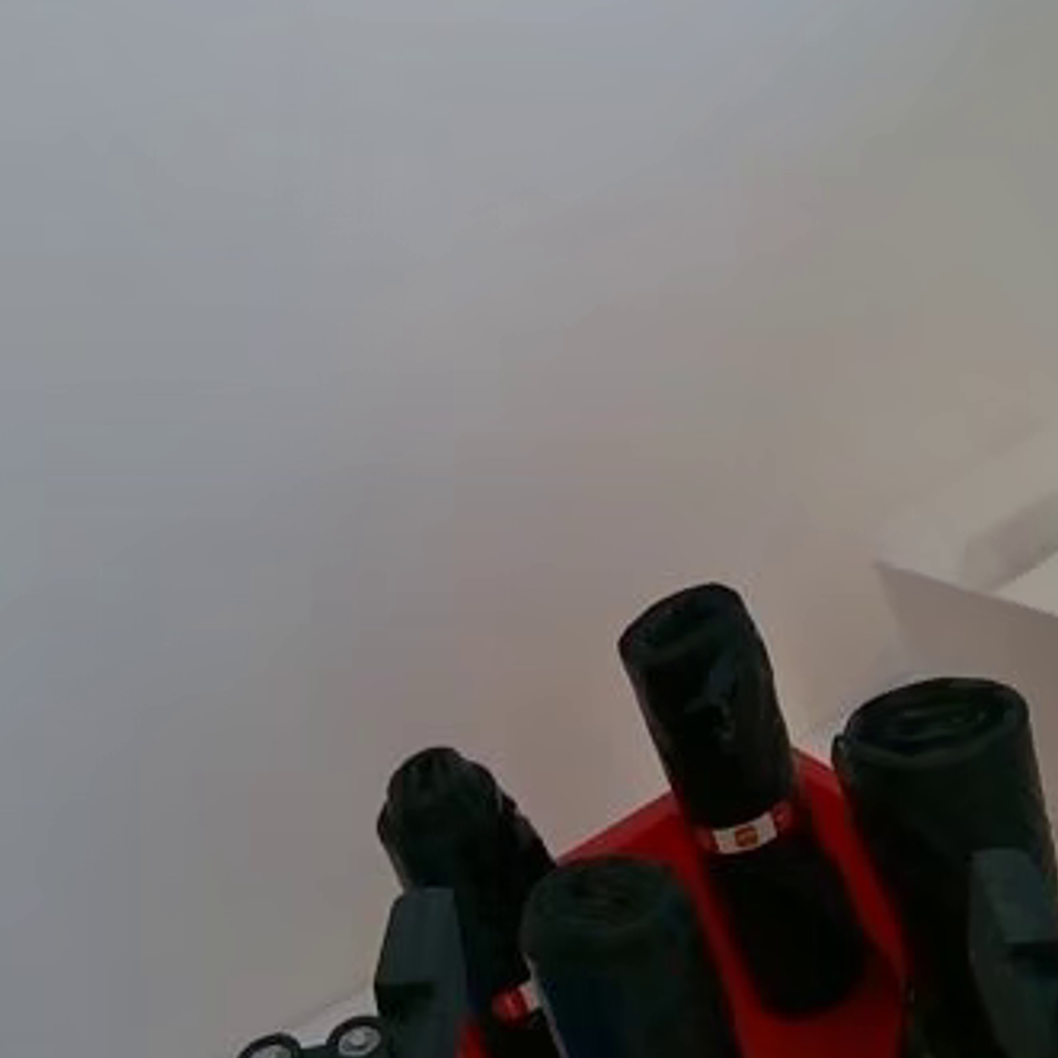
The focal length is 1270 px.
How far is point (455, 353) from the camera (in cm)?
51.5
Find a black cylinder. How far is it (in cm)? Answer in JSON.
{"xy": [698, 660], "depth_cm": 39.6}
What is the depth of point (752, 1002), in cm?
46.7
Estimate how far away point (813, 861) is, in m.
0.434
